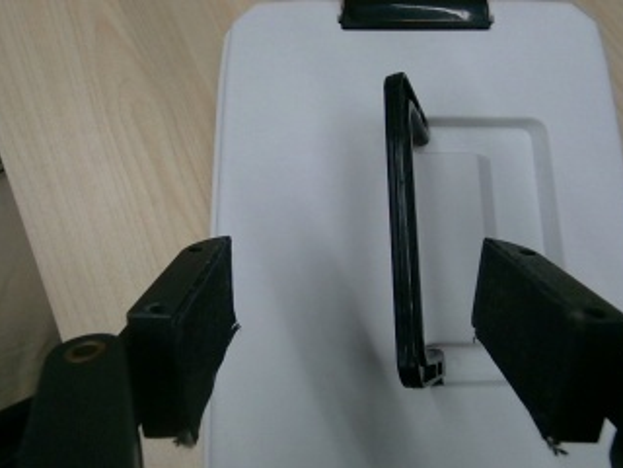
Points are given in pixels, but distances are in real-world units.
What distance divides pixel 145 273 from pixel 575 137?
207 mm

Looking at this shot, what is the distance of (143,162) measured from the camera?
210 mm

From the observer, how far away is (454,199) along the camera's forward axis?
0.182 metres

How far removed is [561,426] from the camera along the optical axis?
7.5cm

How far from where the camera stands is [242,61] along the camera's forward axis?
0.197 metres

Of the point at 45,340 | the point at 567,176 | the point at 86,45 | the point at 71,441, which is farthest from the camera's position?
the point at 45,340

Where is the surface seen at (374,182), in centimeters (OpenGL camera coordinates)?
(2.8, 2.2, -18.4)

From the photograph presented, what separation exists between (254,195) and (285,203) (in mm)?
14

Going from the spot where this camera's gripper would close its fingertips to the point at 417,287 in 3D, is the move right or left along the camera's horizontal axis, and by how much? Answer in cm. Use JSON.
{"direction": "right", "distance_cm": 2.4}

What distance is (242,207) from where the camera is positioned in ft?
0.600

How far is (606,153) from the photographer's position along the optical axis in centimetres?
18.7

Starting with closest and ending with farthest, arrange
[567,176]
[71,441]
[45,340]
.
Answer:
[71,441], [567,176], [45,340]

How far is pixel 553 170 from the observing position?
0.185 meters

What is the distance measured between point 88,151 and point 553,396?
0.219 metres

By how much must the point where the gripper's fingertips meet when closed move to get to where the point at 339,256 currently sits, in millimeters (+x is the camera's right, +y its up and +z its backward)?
(3, -3, -66)

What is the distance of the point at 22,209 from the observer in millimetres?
205

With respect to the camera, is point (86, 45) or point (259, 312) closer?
point (259, 312)

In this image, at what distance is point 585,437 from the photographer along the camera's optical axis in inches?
2.98

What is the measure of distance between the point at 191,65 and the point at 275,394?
0.169 m

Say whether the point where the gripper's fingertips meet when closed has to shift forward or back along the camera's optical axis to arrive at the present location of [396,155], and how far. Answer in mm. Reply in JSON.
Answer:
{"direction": "forward", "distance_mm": 26}

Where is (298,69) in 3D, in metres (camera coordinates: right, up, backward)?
(-0.006, 0.076, -0.196)

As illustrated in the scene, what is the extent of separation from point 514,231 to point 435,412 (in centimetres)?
8.4

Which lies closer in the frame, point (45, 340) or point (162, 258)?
point (162, 258)

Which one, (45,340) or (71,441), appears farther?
(45,340)

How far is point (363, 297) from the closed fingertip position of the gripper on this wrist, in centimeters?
6.6

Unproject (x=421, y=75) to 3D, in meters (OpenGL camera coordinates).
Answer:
(0.051, 0.073, -0.194)

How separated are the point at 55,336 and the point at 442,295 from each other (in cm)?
26.1
